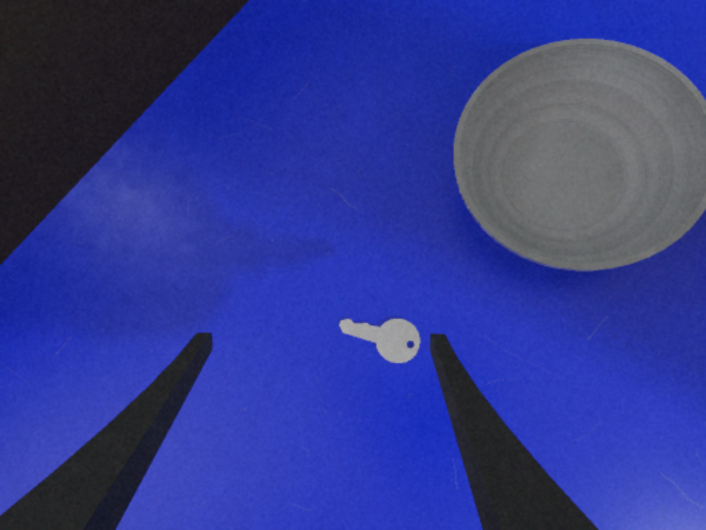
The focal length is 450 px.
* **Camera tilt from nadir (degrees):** 16 degrees
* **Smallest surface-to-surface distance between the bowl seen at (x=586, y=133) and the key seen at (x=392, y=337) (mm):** 58 millimeters
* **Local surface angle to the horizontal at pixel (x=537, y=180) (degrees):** 0 degrees
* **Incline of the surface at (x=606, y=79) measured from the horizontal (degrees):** 52 degrees
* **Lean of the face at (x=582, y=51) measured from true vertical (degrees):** 11 degrees
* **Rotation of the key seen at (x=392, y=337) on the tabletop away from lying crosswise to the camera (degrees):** 8 degrees
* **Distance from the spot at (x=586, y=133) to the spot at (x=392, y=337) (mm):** 143 millimeters
